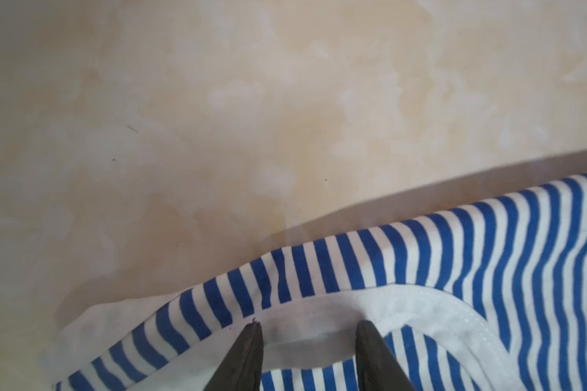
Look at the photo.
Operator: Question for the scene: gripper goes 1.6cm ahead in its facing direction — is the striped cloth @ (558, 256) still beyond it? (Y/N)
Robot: Y
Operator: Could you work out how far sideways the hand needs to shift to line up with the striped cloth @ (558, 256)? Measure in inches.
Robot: 4.3 to the right
